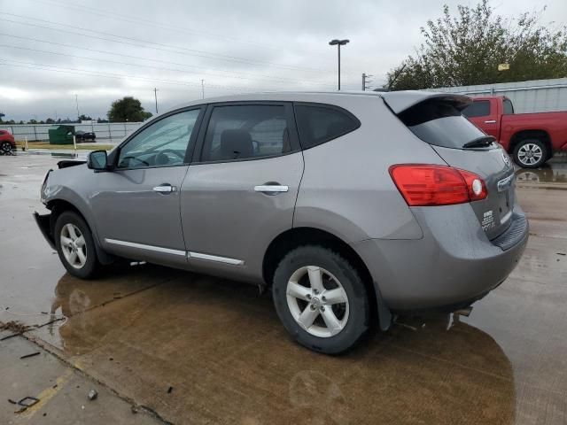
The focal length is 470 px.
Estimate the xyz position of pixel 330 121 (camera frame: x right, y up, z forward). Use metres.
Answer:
(0.30, 0.57, 2.93)

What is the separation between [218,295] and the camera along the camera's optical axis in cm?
408

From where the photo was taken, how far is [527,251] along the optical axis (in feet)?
16.3

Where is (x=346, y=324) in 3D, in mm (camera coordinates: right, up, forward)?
(384, -680, 2826)

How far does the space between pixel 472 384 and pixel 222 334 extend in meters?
1.67

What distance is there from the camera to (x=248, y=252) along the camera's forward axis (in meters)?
3.18

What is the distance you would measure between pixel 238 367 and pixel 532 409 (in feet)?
5.39

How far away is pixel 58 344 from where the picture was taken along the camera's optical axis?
3225mm

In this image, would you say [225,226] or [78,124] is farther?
[78,124]

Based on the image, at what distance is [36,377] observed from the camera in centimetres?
282

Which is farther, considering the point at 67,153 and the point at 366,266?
the point at 67,153

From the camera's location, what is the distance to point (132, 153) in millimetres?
3988

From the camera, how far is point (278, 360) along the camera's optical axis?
2957mm

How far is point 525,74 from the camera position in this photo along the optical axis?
24016 millimetres

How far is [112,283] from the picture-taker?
4410 millimetres

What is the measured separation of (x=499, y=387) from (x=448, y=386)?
0.90 ft

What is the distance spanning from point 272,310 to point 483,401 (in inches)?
67.9

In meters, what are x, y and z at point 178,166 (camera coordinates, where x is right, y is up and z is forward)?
(-0.80, 0.36, 3.57)

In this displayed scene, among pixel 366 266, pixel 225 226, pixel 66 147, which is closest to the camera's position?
pixel 366 266

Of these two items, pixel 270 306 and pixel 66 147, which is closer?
pixel 270 306

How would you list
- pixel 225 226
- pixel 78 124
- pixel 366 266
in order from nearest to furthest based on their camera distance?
pixel 366 266
pixel 225 226
pixel 78 124

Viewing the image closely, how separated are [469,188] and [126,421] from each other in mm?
2209

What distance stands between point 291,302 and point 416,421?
1.05 meters
